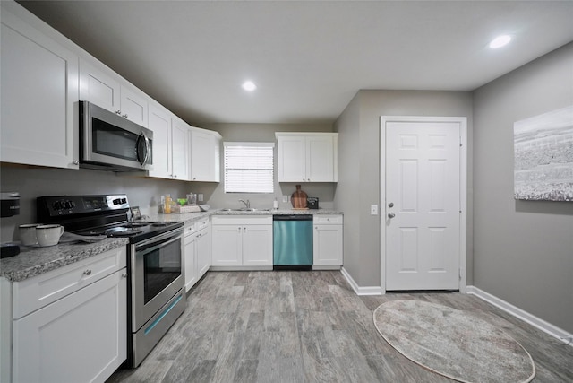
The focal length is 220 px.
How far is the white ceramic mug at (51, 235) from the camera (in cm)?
128.4
